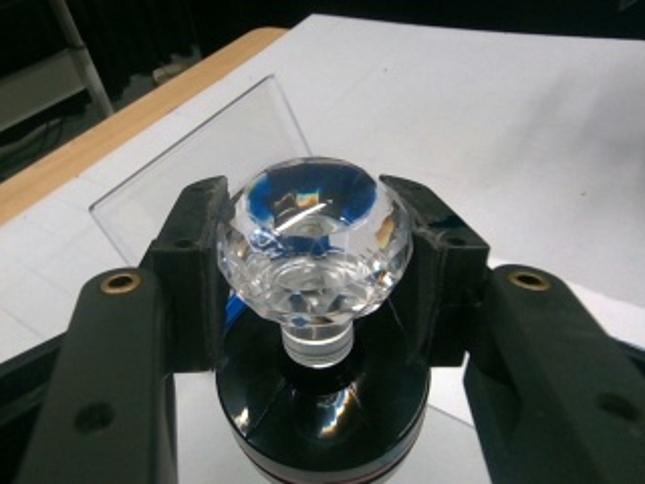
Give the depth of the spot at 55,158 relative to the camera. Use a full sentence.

The depth of the spot at 55,158 is 0.426 meters.

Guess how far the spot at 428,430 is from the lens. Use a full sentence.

Seen from the camera, the spot at 428,430 lies at a depth of 0.197 meters.

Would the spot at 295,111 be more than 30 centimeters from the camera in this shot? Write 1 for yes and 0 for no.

1

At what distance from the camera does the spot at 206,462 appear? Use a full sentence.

The spot at 206,462 has a depth from the camera of 0.190 meters.

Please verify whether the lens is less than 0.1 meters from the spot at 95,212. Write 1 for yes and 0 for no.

0

